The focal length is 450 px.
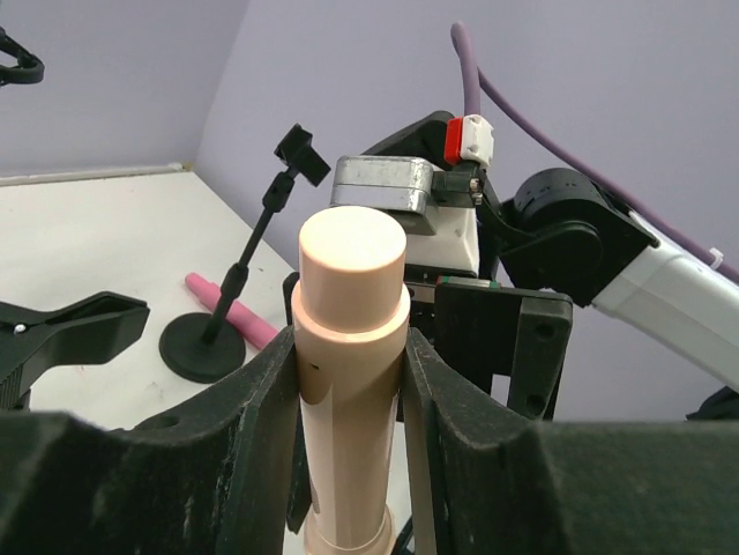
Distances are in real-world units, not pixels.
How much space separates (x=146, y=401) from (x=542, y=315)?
47.4 cm

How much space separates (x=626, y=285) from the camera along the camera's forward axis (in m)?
0.264

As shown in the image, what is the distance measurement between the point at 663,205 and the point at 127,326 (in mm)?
612

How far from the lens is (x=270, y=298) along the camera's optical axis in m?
0.739

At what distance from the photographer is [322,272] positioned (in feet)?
0.320

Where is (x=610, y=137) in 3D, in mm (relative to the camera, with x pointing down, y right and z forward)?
(-186, 304, 574)

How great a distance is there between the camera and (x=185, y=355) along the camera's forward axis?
22.08 inches

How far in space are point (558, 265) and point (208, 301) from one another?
1.703ft

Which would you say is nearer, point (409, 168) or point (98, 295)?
point (409, 168)

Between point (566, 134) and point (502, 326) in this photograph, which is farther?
point (566, 134)

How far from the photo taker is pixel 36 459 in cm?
3.5

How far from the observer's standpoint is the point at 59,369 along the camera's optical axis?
0.484 m

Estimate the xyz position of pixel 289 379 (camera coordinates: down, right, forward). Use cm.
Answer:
(2.5, -2.1, 11.6)

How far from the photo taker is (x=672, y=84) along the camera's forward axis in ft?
1.737

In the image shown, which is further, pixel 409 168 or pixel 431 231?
pixel 431 231

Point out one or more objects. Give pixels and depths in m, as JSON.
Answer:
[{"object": "barrel", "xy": [350, 278], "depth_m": 0.097}, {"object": "black clamp", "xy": [69, 330], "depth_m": 0.188}, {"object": "empty clip", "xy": [297, 150], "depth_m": 0.428}]

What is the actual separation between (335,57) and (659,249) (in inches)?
24.31

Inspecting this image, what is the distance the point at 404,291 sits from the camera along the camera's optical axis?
0.119 m
